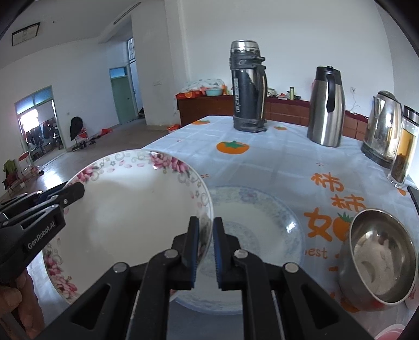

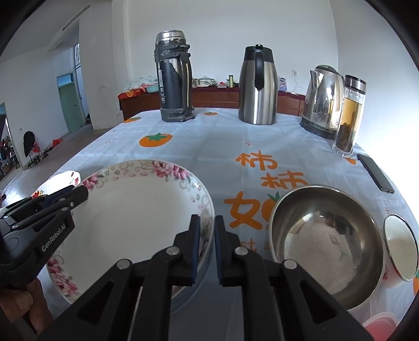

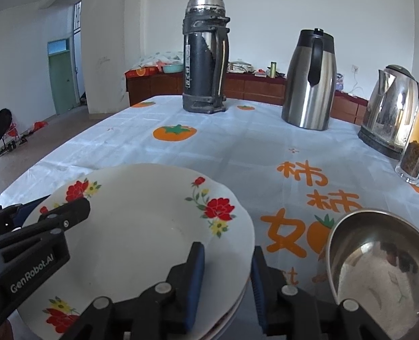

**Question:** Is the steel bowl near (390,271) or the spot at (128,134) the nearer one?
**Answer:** The steel bowl near (390,271).

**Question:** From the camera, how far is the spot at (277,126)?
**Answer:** 0.47 meters.

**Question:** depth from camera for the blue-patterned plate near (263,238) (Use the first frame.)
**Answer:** 0.18 meters.

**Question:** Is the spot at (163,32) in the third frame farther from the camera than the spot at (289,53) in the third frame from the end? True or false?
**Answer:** True.

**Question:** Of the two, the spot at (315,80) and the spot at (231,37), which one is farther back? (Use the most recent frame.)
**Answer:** The spot at (231,37).

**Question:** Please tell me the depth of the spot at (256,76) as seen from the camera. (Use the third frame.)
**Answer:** 1.98 meters.

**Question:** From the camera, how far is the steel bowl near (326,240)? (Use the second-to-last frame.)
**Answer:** 0.11 meters.

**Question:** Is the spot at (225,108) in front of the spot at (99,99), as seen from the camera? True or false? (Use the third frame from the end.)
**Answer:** True.

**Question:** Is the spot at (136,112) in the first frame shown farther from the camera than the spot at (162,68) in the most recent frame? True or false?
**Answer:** True.

